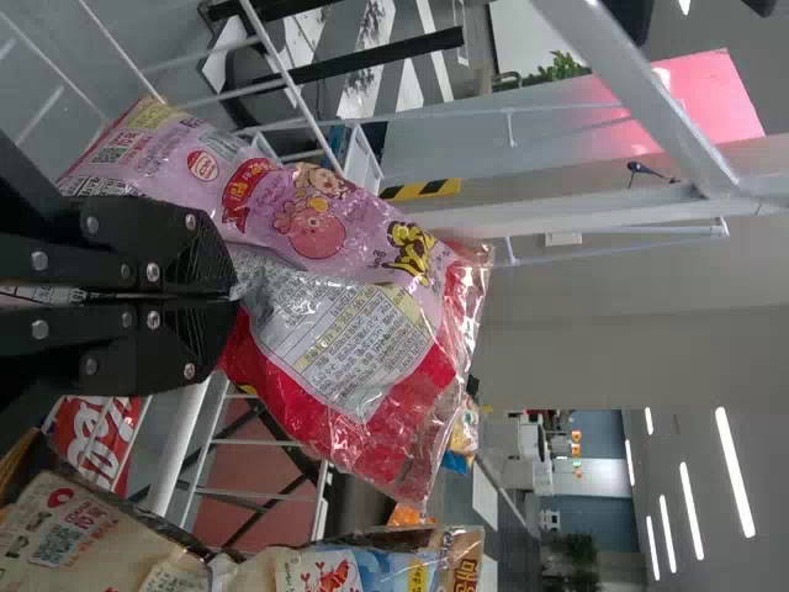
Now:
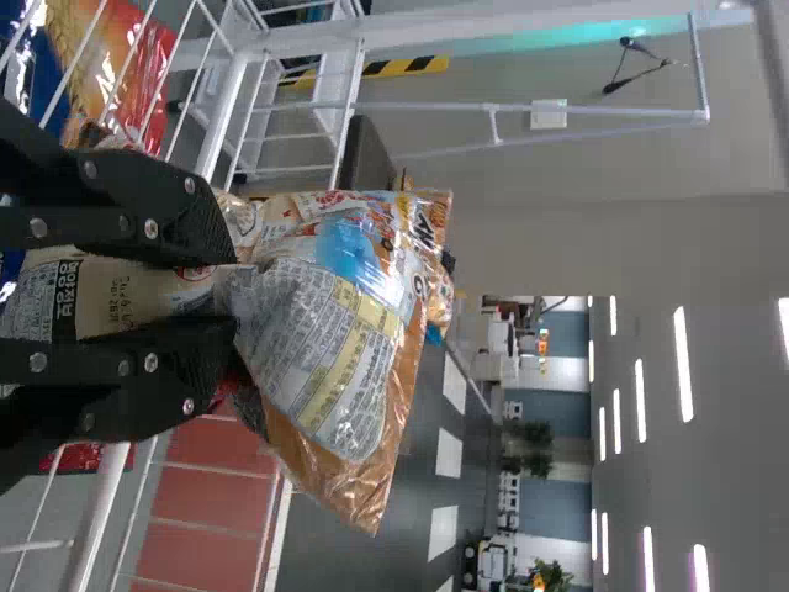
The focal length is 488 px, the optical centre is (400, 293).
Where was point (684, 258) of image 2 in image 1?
[721, 369]
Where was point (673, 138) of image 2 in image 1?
[692, 252]
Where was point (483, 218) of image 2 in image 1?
[505, 337]
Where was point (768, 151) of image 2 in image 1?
out of view
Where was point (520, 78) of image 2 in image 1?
[531, 198]
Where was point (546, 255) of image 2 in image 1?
[573, 371]
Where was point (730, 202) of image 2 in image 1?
[762, 314]
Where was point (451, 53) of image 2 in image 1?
[462, 178]
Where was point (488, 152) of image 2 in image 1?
[507, 271]
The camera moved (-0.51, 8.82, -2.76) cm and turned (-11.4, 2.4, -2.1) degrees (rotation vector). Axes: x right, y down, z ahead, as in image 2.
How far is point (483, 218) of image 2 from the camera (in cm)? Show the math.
Match in image 1: (505, 337)
Lens distortion: small
Corrected for the turn = (505, 337) rotated by (11.4, -2.4, 2.1) degrees = (484, 243)
Parallax in y = 243 − 218 = 25 px
Pixels from centre = 243 − 293 = -50 px
Depth = (focal length × move down − pixels from centre × move ahead) / parallax = (488 × 8.82 − (-50) × (-2.76)) / 25 = (4304.16 − 138) / 25 = 4166.16 / 25 = 166.6 cm
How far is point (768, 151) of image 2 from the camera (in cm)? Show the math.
Match in image 1: out of view, so can't triangulate
Estimated depth ≈ 136.1 cm
